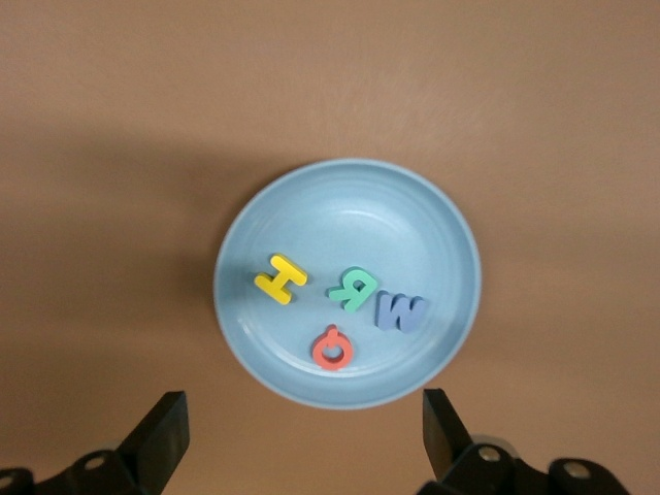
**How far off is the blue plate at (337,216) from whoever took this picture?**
0.299 m.

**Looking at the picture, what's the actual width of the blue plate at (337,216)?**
0.197 m.

